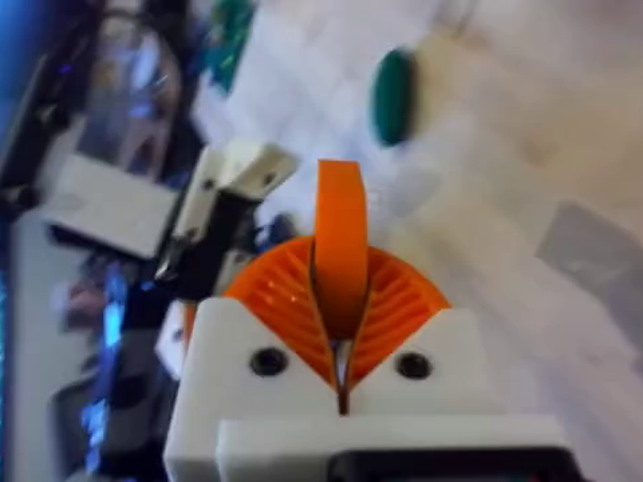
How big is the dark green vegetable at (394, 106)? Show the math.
Physical size ≈ 8.8 cm
Edges: (394, 48), (394, 145)
Size in the image = 145 - 48 = 97 px
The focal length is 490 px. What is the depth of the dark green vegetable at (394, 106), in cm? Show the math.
Distance = focal length × physical size / size in the image = 490 × 8.8 / 97 = 44.5 cm
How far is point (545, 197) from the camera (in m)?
0.327
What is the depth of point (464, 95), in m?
0.397
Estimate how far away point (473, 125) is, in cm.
38.6
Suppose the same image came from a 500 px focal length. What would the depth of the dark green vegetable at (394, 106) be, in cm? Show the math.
Distance = focal length × physical size / size in the image = 500 × 8.8 / 97 = 45.4 cm
